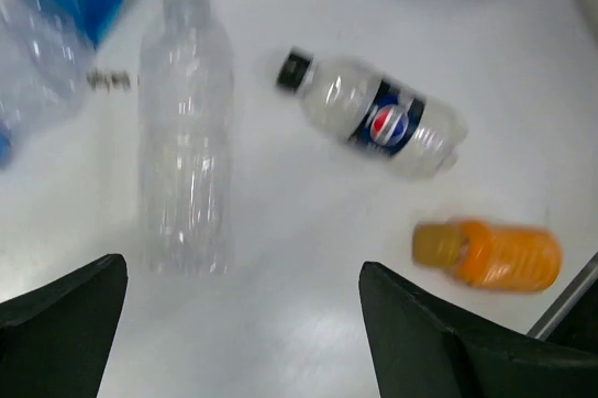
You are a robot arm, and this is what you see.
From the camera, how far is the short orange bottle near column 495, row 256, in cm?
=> Approx. 35 centimeters
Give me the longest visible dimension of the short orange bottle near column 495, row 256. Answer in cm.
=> Approx. 13 centimeters
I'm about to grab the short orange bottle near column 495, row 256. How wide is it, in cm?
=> Approx. 5 centimeters
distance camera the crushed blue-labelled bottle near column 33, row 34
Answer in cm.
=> Approx. 25 centimeters
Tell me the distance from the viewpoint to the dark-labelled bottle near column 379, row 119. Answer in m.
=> Approx. 0.33 meters
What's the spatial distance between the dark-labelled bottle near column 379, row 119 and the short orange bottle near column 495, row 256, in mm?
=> Approx. 150 millimeters
